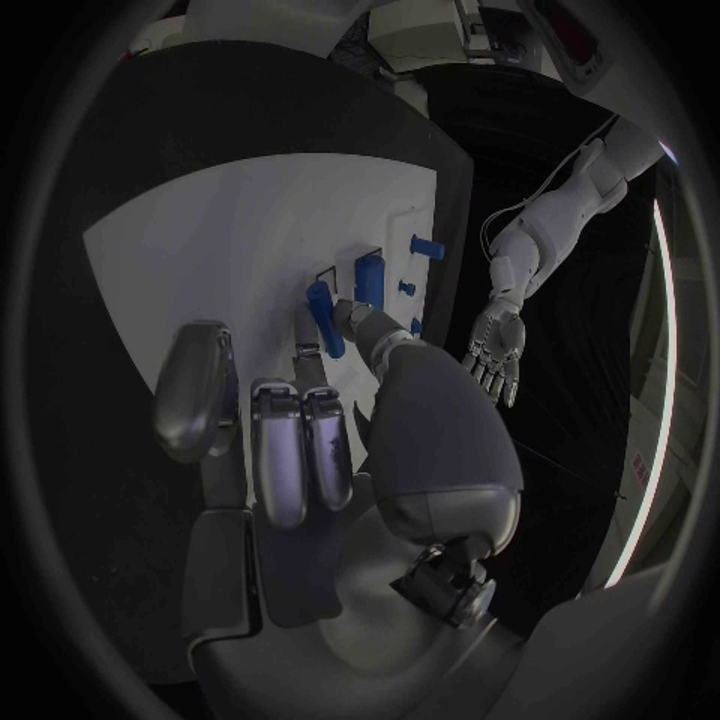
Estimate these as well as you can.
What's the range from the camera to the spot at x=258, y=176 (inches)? Approximately 3.5 in.
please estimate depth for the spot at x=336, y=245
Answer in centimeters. It's roughly 15.5 cm from the lens.
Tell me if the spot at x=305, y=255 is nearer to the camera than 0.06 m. no
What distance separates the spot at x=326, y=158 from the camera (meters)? The spot at x=326, y=158 sits about 0.119 m away.
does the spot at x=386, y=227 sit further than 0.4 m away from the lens no
